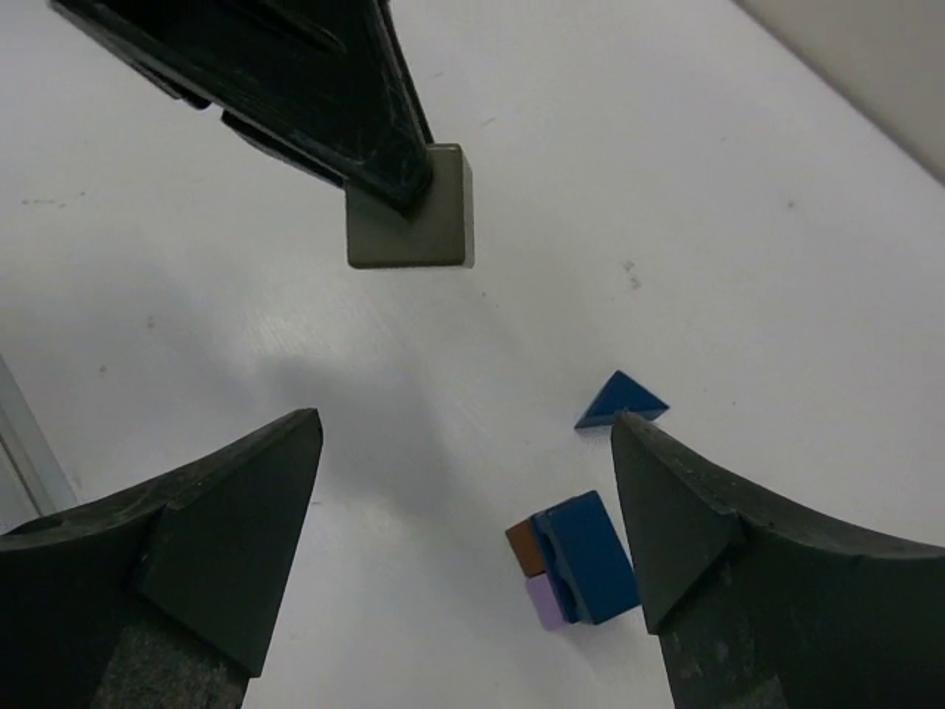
Relative to the gripper, the dark blue block at (588, 567) is on the right.
The forward distance from the fingertips along the tool axis to the small grey block at (431, 235) is 0.030 metres.
The gripper's remaining advance to be level with the dark blue block at (588, 567) is 0.021 metres.
With respect to the gripper tips, the lateral displacement of the small grey block at (431, 235) is 0.007 metres to the left.
